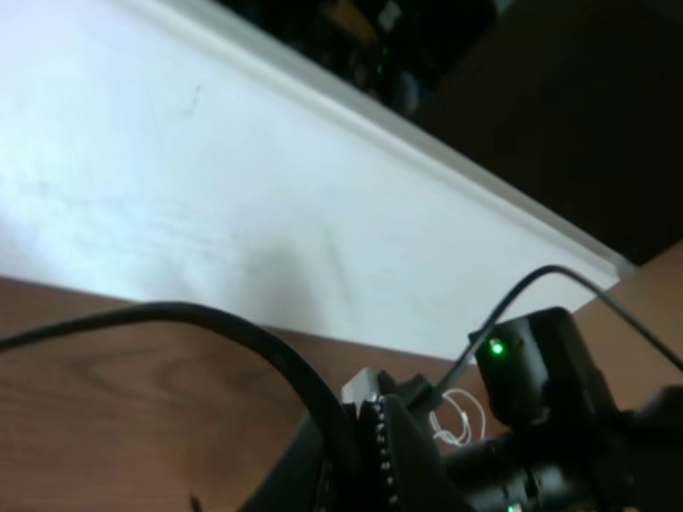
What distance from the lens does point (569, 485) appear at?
276 mm

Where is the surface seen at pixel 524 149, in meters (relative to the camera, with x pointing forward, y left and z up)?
(0.972, -0.381, 0.222)

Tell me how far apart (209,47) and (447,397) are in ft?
2.53

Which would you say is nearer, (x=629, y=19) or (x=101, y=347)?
(x=101, y=347)

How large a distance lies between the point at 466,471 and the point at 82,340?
1.512 ft

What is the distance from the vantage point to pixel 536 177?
3.132ft

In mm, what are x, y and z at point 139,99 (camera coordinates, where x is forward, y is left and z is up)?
(434, 183, 142)

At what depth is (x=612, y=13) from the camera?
0.88 metres

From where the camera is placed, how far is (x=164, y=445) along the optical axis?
539 mm

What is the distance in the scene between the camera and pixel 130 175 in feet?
1.61

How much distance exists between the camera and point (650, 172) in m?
0.85

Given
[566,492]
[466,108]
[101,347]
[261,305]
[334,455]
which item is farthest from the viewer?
[466,108]

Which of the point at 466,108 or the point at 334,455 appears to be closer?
the point at 334,455

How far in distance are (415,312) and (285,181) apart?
40.3 centimetres

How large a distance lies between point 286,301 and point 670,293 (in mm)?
717

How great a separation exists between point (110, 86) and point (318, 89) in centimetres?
19.1

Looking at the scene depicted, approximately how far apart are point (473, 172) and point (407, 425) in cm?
60.7

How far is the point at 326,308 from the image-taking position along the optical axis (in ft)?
2.51

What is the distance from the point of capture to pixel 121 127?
1.474 ft

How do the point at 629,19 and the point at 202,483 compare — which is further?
the point at 629,19

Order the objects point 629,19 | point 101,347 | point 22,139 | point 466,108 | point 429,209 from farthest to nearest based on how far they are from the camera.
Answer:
point 466,108 > point 629,19 > point 429,209 > point 101,347 > point 22,139

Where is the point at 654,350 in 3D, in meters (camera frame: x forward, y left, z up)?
(0.860, -0.585, -0.177)

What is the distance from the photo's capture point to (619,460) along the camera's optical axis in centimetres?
24.7
